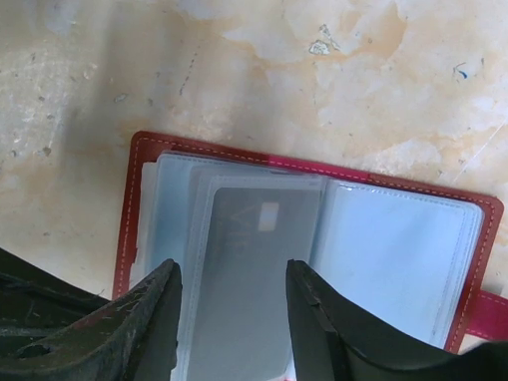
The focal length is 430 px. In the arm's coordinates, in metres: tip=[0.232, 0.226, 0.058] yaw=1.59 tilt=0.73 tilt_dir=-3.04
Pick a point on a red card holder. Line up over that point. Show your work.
Red card holder: at (491, 317)
Spot straight below the gripper: (240, 252)
Offset right in the picture: about 0.109 m
Offset up in the picture: about -0.032 m
Picture right, in the arm's axes = (cos(yaw), sin(yaw)) = (cos(1.59), sin(1.59)) = (-0.019, 1.000)
Picture up, in the arm's axes = (-sin(yaw), cos(yaw)) = (-1.000, -0.019)
Move = offset right * picture right + offset up * picture up = 0.109 * (-0.019, 1.000) + (-0.032) * (-1.000, -0.019) = (0.030, 0.110) m
Target = tip + move = (0.232, 0.226) + (0.030, 0.110) = (0.262, 0.336) m
Length of the move = sqrt(0.030^2 + 0.110^2) = 0.114 m
Lined up before moving (within 0.02 m)? 0.114 >= 0.02, so no
